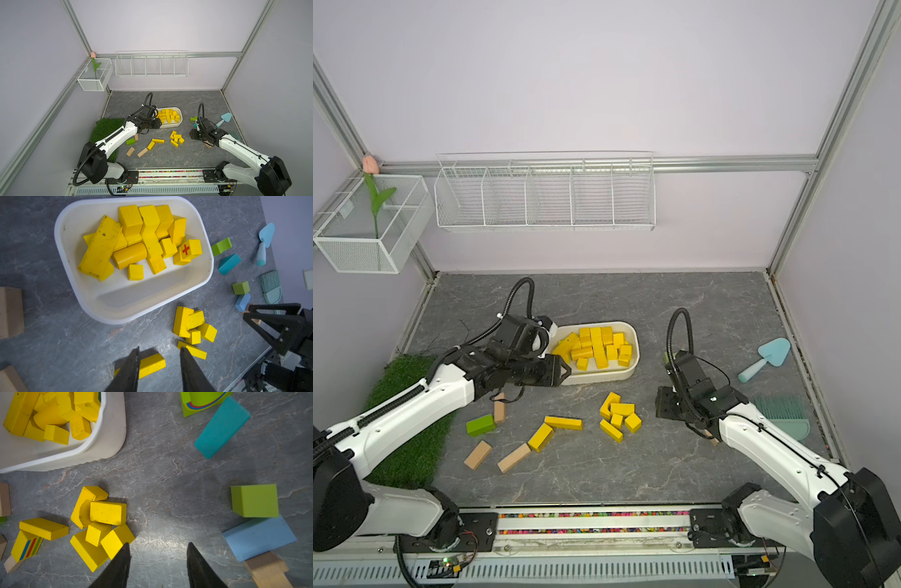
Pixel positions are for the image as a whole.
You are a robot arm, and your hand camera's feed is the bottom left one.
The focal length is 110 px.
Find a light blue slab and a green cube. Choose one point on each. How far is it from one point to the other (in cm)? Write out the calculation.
Light blue slab: pixel (259, 538), depth ≈ 12.0 cm
Green cube: pixel (256, 500), depth ≈ 10.9 cm
Gap across the image ≈ 4.2 cm
Depth gap = 12.0 - 10.9 = 1.1 cm
Distance = √(gap across the image² + depth gap²) = √(4.2² + 1.1²) = 4.3 cm
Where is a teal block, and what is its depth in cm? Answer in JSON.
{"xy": [221, 427], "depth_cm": 12.1}
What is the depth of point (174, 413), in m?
0.16
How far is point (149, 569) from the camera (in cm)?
17.0
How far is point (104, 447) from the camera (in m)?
0.14
